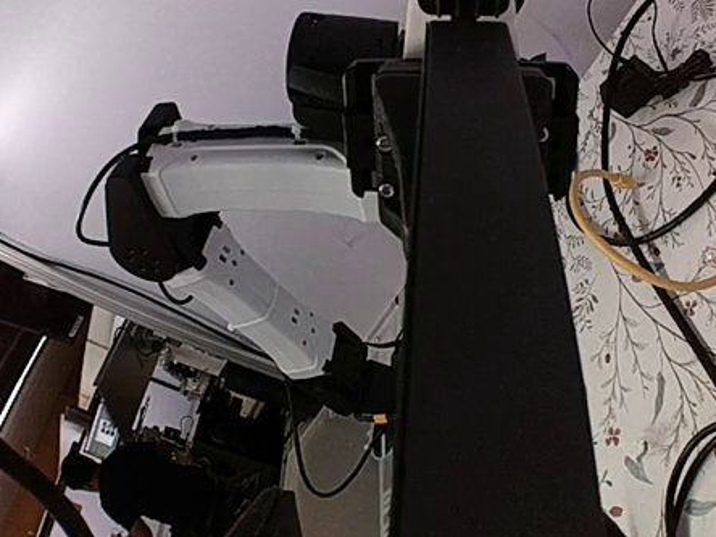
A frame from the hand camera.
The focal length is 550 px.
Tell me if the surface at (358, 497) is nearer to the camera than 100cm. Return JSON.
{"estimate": true}

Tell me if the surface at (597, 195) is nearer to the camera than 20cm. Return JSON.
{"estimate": false}

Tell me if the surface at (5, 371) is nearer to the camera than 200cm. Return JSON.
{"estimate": false}

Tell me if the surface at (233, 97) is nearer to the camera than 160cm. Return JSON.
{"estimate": true}

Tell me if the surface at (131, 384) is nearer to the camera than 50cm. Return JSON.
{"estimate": false}

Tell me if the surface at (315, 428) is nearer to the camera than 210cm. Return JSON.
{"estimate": true}

